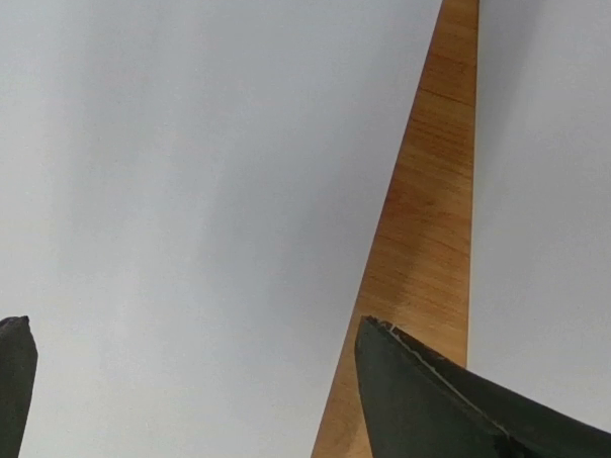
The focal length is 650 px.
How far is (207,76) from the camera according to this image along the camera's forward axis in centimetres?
22.7

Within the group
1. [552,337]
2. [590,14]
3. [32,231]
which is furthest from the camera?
[32,231]

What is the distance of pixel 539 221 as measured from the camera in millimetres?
224

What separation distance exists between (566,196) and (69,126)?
0.570 feet

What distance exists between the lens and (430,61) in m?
0.22

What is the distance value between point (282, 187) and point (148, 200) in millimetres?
52

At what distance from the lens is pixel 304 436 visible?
0.841 ft

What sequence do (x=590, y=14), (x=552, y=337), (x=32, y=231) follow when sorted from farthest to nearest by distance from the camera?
(x=32, y=231), (x=552, y=337), (x=590, y=14)

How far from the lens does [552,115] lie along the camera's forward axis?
21.6 centimetres

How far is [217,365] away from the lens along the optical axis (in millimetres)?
255

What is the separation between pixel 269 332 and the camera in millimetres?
248

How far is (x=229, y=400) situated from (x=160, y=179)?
9.2 centimetres

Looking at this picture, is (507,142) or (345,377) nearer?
(507,142)

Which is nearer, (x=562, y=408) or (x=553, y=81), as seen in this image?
(x=553, y=81)

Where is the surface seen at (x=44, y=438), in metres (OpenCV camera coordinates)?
(-0.119, 0.096, 0.278)

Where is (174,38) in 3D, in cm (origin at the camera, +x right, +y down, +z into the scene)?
(-4.6, -6.6, 22.6)

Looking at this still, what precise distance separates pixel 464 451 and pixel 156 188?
17.4 cm

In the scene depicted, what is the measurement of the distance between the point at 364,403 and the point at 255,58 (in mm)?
128

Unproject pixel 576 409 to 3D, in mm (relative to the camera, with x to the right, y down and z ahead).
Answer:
(91, 62, 238)

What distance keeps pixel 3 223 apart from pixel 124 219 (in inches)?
2.19

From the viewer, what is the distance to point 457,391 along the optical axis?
0.10 m

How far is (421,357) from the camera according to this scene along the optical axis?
0.12 meters

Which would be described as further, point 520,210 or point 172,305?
point 172,305
